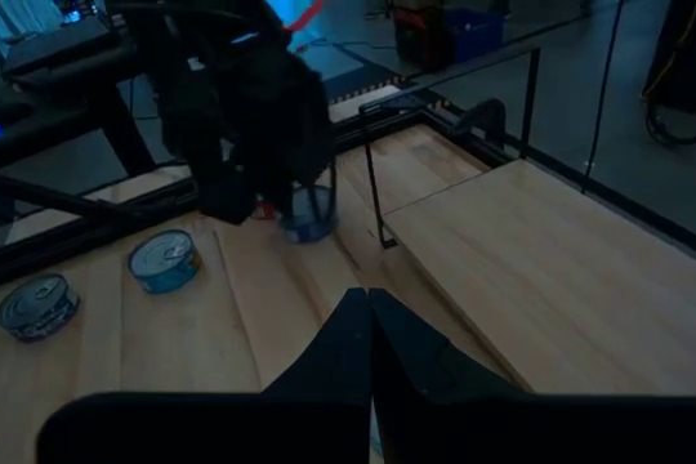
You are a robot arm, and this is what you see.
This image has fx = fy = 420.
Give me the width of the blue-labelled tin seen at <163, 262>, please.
I'd estimate 0.078 metres.

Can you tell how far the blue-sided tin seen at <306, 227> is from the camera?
0.528 metres from the camera.

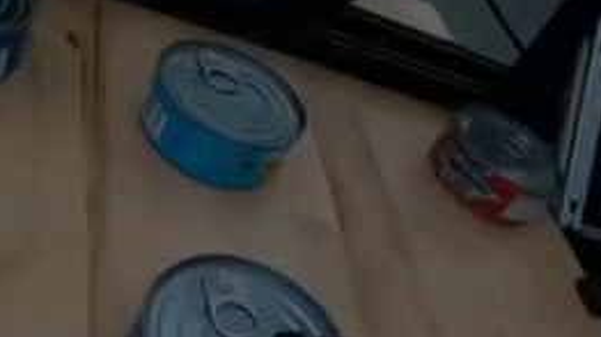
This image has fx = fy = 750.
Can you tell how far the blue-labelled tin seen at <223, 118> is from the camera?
0.377 metres from the camera.

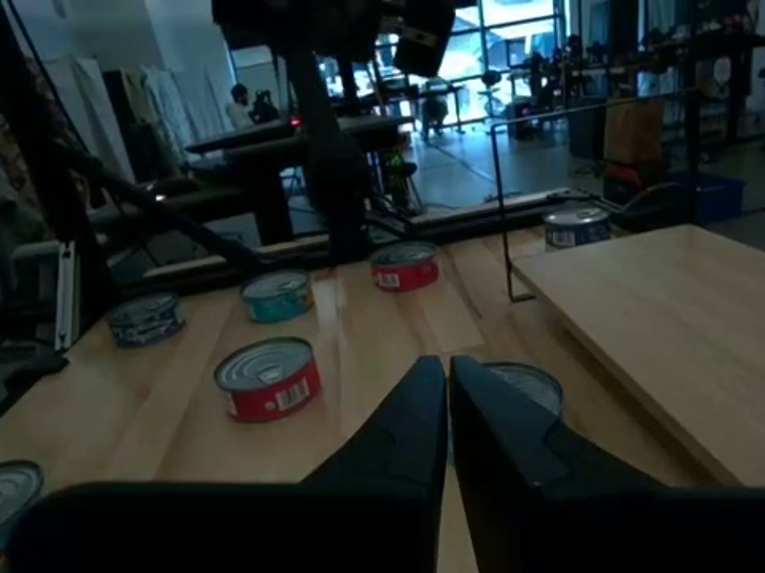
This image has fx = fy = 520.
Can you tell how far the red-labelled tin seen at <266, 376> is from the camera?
0.419 metres from the camera.

